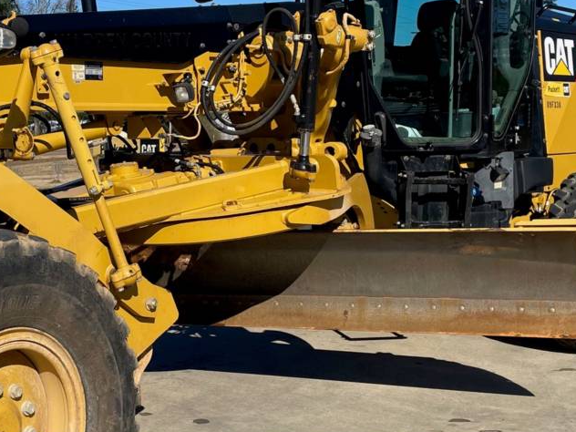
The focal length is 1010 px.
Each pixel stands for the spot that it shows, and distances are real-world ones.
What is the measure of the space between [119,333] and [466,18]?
3.50 m

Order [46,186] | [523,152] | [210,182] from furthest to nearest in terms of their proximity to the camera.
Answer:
[523,152] → [46,186] → [210,182]

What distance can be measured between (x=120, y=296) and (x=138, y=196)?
49cm

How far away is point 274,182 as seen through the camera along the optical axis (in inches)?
198

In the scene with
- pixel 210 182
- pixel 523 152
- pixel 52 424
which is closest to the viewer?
pixel 52 424

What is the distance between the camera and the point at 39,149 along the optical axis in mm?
4334

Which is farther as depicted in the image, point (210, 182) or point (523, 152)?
point (523, 152)

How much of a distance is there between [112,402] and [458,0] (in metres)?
3.71

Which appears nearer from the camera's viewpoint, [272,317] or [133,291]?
[133,291]

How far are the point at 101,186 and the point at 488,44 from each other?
10.5ft

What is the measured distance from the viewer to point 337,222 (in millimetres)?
5622

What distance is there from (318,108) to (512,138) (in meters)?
1.90

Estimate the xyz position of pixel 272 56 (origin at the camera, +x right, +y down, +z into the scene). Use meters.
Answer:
(-0.08, -0.81, 5.15)

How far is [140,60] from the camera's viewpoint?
4.99m

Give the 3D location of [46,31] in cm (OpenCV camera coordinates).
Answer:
(-112, -86, 461)

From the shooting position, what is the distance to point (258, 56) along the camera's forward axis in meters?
5.19

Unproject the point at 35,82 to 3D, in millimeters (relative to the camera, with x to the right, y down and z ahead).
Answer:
(-1009, -535, 3962)

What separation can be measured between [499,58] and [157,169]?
94.8 inches

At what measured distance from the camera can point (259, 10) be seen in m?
5.15

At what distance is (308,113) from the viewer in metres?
4.99

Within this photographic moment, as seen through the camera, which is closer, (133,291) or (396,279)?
(133,291)

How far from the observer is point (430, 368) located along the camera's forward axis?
6.53 meters

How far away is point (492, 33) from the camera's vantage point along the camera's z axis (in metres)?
6.31
